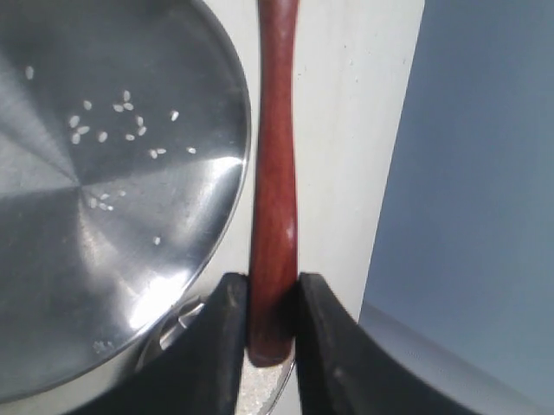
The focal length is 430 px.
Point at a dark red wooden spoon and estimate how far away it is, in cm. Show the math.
Position in the image: (274, 156)
Edge pixels: (255, 182), (295, 184)
Span in pixels = sqrt((295 - 255)^2 + (184 - 182)^2) = 40 px
Physical span: about 1.0 cm
Distance = focal length * physical span / span in pixels = 430 * 1.0 / 40 = 10.8 cm
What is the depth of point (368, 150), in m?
0.48
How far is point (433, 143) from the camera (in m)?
0.77
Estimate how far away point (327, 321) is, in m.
0.09
